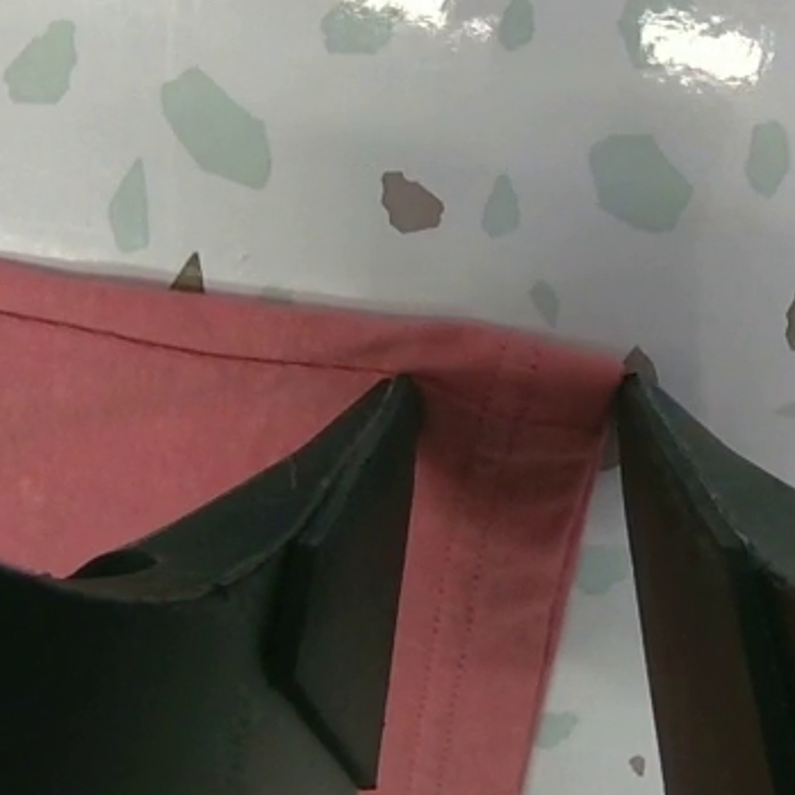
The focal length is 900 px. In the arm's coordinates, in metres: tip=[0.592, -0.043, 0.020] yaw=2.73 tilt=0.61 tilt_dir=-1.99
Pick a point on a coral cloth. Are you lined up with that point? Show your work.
Coral cloth: pixel (33, 413)
Spot straight below the gripper: (515, 395)
Gap right in the image: about -0.083 m
Gap up in the image: about -0.003 m
Image right, in the arm's axes = (cos(yaw), sin(yaw)) = (cos(2.73), sin(2.73)) = (-0.916, 0.400)
Image up, in the arm's axes = (-sin(yaw), cos(yaw)) = (-0.400, -0.916)
Move = gap right * image right + gap up * image up = -0.083 * (-0.916, 0.400) + (-0.003) * (-0.400, -0.916) = (0.077, -0.030) m
New position = tip + move = (0.592, -0.043) + (0.077, -0.030) = (0.669, -0.073) m
Distance to move = sqrt(0.077^2 + (-0.030)^2) = 0.083 m
Lined up (within 0.02 m)? 0.083 >= 0.02, so no
